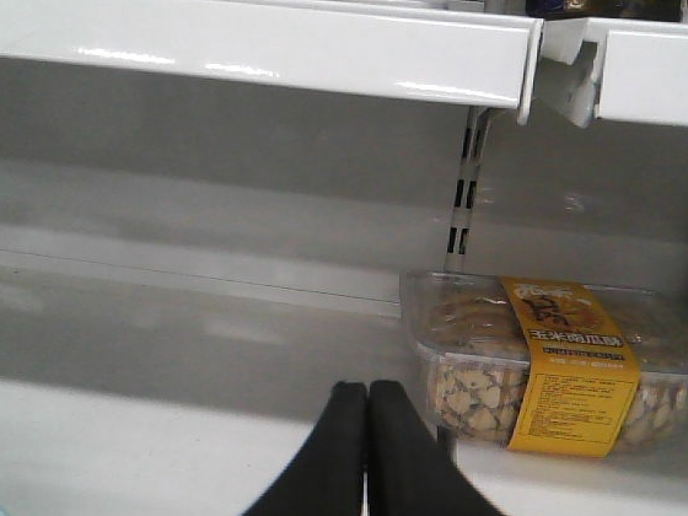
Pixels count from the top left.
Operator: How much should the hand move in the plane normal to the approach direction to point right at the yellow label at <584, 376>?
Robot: Right 14.8 cm, down 14.0 cm.
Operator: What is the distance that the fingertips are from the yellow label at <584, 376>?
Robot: 32.3 cm.
